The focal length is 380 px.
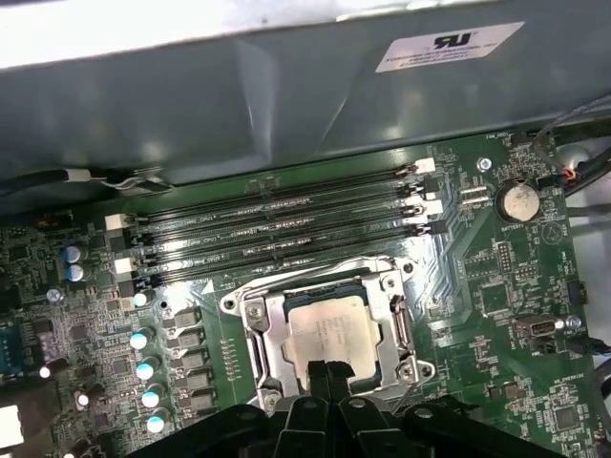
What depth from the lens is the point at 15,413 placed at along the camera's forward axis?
0.156 metres

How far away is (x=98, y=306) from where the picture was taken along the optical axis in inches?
7.31

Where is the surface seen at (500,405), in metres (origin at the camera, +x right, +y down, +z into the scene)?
(0.108, 0.094, 0.204)

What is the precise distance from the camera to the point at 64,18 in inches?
1.67

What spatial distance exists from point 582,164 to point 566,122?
0.027 metres

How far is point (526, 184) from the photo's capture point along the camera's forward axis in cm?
19.9

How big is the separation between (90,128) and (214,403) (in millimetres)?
143

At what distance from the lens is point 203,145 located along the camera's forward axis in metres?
0.142

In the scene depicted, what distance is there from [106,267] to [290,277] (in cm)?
9.1

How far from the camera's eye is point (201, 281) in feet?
0.623

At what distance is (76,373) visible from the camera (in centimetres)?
18.5

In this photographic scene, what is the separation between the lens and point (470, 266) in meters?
0.202

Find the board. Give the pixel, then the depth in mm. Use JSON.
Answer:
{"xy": [496, 287], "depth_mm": 204}

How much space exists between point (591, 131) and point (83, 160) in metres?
0.268

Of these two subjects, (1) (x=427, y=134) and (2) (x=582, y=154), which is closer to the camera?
(1) (x=427, y=134)

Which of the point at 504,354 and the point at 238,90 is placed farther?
the point at 504,354

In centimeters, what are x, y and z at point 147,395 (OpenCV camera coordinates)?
(-7.5, 7.8, 18.0)

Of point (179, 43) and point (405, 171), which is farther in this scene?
point (405, 171)

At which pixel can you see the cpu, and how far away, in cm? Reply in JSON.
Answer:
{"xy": [329, 330], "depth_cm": 18.7}

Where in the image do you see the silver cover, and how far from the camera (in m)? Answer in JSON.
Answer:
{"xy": [268, 336], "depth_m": 0.187}
